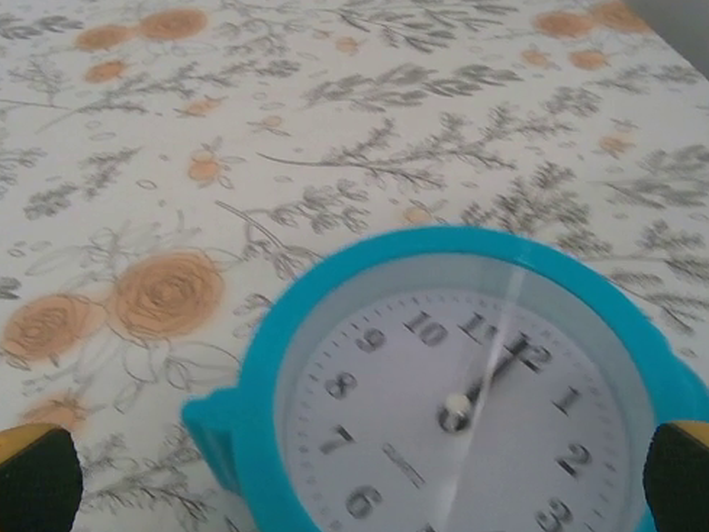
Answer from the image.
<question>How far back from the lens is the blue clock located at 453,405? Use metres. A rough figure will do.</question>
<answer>0.14 metres.</answer>
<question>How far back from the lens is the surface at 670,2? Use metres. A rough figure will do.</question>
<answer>0.40 metres.</answer>
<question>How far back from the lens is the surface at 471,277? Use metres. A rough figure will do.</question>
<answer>0.16 metres.</answer>
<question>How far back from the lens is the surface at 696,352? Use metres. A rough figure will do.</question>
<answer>0.18 metres.</answer>
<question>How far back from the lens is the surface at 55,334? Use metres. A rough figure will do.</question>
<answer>0.19 metres.</answer>
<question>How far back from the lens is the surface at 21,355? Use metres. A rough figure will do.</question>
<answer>0.19 metres.</answer>
